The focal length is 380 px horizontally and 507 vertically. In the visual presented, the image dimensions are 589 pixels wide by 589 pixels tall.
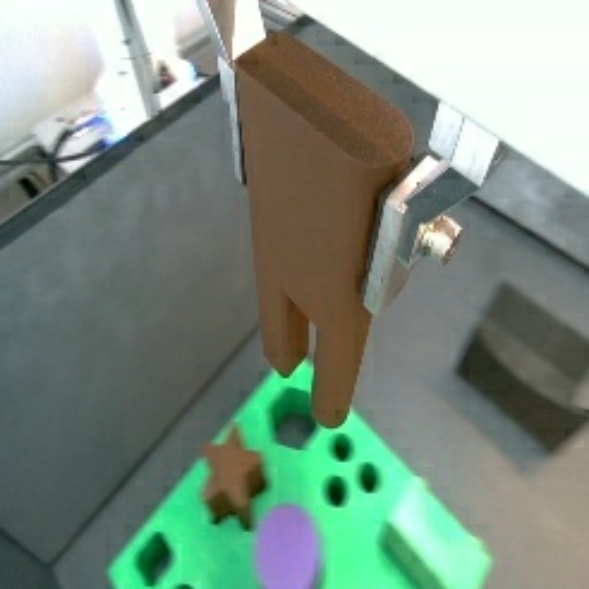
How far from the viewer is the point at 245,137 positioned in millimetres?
142

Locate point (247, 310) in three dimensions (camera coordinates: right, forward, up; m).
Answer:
(-0.059, 0.471, -0.015)

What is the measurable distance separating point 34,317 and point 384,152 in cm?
36.6

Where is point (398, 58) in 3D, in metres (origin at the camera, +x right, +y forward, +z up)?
(0.022, 0.080, 0.038)

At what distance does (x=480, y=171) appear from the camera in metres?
0.090

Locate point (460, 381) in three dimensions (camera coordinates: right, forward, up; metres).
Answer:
(0.197, 0.444, -0.078)

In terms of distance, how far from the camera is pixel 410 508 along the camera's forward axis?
28.5 cm

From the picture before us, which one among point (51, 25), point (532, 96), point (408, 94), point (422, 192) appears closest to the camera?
point (532, 96)

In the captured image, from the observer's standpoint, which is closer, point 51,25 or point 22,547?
point 22,547

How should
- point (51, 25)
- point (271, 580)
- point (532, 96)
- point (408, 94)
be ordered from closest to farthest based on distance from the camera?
point (532, 96)
point (271, 580)
point (408, 94)
point (51, 25)

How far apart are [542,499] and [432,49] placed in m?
0.426

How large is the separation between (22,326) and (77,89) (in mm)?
632

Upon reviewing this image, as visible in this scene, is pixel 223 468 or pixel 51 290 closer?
pixel 223 468

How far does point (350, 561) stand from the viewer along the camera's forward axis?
0.313 metres

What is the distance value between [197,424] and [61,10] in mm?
715

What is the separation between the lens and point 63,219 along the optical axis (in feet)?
1.184

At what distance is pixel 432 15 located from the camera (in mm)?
71

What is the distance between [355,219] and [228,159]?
1.214ft

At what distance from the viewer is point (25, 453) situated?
1.132 feet

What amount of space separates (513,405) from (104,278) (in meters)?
0.448

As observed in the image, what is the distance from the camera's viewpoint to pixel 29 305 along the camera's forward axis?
346 millimetres

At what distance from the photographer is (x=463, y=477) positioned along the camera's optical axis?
39.2 cm

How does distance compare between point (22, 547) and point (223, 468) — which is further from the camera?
point (22, 547)
